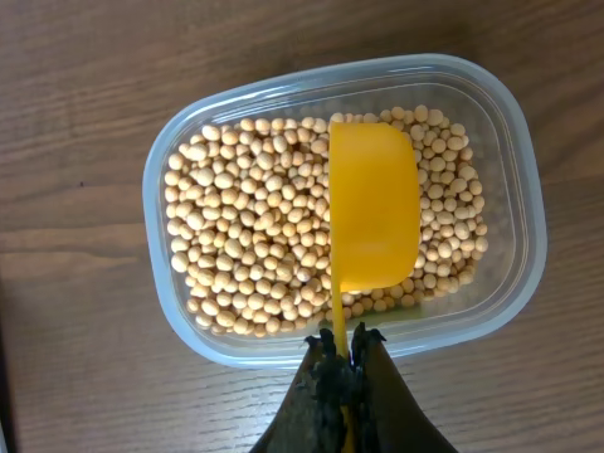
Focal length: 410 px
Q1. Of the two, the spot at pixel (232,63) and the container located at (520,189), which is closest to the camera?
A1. The container located at (520,189)

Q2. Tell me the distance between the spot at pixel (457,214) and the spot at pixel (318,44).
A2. Around 5 inches

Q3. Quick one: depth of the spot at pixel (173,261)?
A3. Around 7 inches

